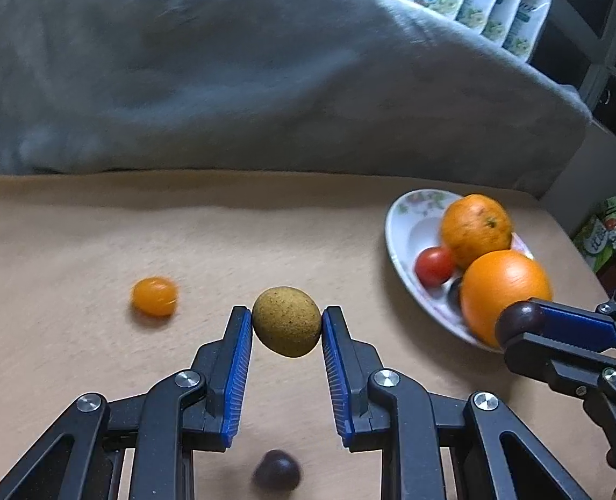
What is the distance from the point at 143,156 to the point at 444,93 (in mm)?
268

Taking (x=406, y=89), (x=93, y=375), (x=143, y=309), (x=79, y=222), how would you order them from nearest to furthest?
(x=93, y=375), (x=143, y=309), (x=79, y=222), (x=406, y=89)

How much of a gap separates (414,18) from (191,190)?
23.5 centimetres

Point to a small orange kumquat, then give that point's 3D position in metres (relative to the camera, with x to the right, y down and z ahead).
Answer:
[154,296], at (-0.088, 0.028, 0.175)

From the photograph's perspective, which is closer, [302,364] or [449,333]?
[302,364]

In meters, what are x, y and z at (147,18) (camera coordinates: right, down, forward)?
(-0.102, -0.148, 0.154)

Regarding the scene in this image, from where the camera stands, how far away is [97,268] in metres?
0.19

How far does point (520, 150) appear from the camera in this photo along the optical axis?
35.7 centimetres

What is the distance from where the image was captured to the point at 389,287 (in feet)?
0.82

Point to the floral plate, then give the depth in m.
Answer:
(401, 218), 0.274 m

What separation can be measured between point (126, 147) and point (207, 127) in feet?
0.21

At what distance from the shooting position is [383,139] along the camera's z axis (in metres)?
0.28

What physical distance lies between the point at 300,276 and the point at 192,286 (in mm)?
76

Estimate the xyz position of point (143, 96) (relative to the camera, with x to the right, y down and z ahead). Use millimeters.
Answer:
(-112, -105, 188)

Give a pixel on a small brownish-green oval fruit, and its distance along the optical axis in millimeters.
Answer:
(286, 321), 111 millimeters

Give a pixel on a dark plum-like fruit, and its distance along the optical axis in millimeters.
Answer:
(276, 468), 132 millimeters

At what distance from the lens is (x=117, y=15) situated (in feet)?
0.48

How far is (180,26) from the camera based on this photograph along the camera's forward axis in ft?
0.55

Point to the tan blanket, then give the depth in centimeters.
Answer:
(25, 283), 16.0 centimeters

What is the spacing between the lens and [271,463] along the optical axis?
0.440 feet

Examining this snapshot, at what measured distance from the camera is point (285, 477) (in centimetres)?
13.0

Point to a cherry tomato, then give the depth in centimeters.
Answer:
[435,265], 24.5 centimeters

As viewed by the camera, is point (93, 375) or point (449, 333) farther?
point (449, 333)
